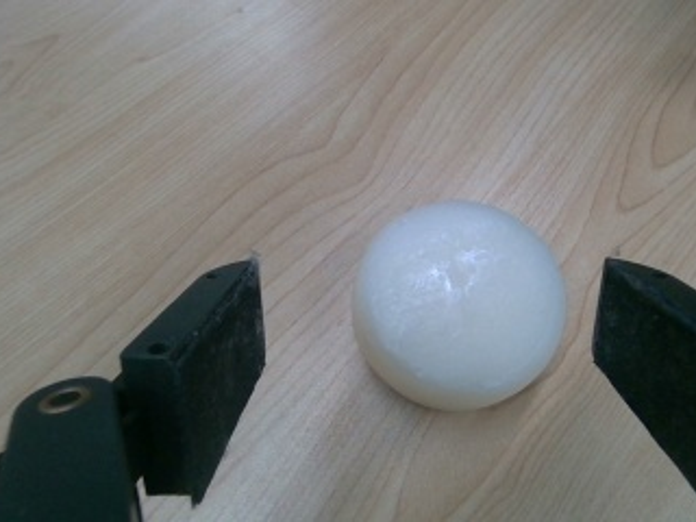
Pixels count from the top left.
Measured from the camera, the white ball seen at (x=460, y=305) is 13.3 centimeters away.
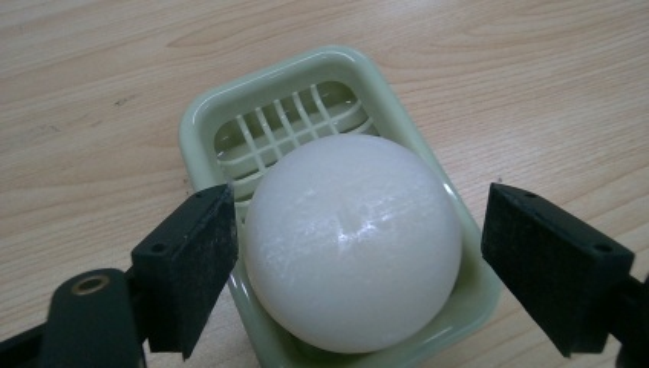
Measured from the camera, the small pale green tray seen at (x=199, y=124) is 13.0 centimeters away.
